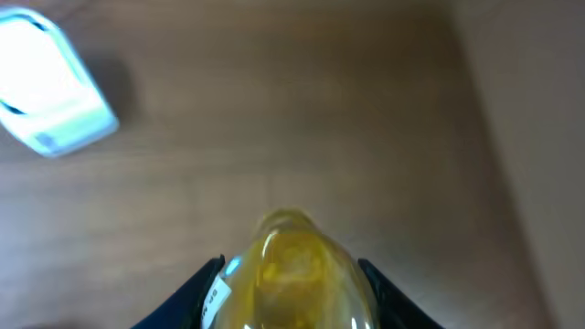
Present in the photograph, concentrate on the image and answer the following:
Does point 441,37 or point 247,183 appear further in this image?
point 441,37

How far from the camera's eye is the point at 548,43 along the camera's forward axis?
494 mm

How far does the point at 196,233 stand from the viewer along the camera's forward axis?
0.383 m

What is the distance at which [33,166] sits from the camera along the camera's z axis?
1.128 feet

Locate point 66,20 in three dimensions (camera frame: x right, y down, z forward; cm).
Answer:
(-29.8, -19.1, 39.2)

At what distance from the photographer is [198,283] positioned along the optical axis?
73 millimetres

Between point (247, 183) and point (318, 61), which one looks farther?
point (318, 61)

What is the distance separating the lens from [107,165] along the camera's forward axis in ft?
1.209

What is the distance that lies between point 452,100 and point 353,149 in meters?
0.262

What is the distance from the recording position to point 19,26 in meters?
0.293

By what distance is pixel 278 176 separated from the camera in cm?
43.5

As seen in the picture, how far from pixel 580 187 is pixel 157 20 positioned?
28.26 inches

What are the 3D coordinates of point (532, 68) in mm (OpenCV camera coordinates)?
(430, -169, 520)

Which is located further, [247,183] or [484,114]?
[484,114]

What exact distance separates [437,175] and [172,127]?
449 millimetres

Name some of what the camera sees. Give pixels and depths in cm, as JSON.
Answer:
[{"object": "white barcode scanner", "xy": [50, 91], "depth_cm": 30.7}]

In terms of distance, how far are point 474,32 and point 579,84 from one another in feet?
0.710

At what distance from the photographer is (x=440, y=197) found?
520mm
